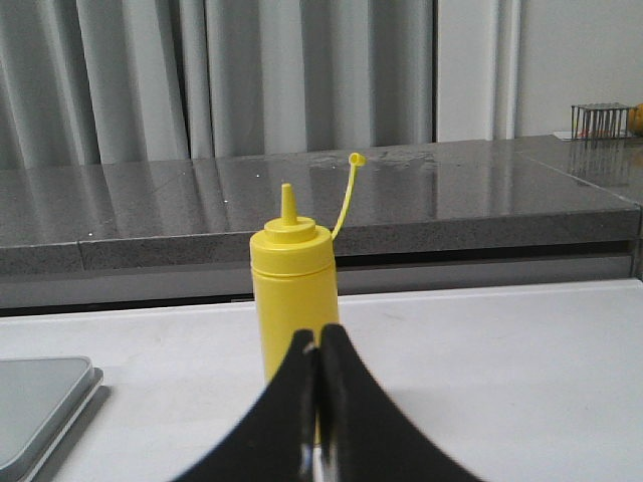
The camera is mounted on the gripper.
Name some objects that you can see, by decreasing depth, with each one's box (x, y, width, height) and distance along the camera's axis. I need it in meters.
1. black wire basket: [571, 103, 65, 38]; 1.064 m
2. orange fruit: [628, 103, 15, 33]; 1.056 m
3. gray tray: [0, 356, 102, 126]; 0.411 m
4. yellow squeeze bottle: [250, 153, 116, 228]; 0.338 m

